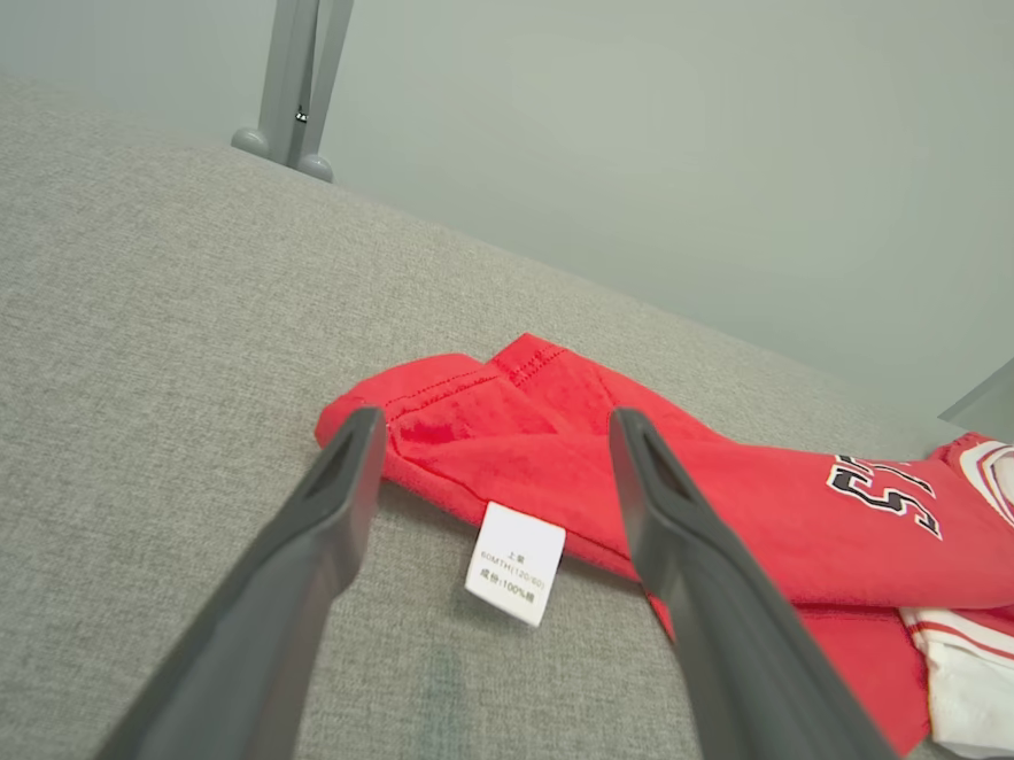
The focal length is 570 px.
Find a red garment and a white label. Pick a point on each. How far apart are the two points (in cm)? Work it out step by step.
Red garment: pixel (877, 537), depth ≈ 22.8 cm
White label: pixel (520, 543), depth ≈ 15.9 cm
Gap across the image ≈ 15.4 cm
Depth gap = 22.8 − 15.9 = 6.9 cm
Distance = √(gap across the image² + depth gap²) = √(15.4² + 6.9²) = 16.9 cm
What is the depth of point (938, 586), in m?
0.217
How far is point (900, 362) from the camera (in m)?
0.723
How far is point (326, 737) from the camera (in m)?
0.125
